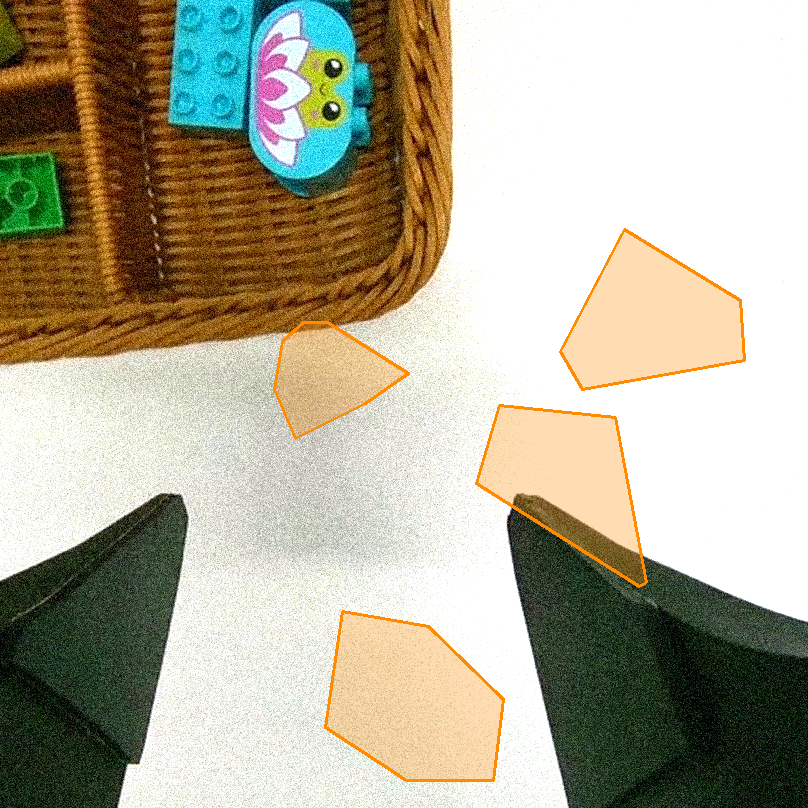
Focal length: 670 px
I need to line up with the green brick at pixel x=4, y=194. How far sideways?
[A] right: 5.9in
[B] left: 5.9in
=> [B] left: 5.9in
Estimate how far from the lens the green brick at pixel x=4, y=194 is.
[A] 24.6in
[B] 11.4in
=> [B] 11.4in
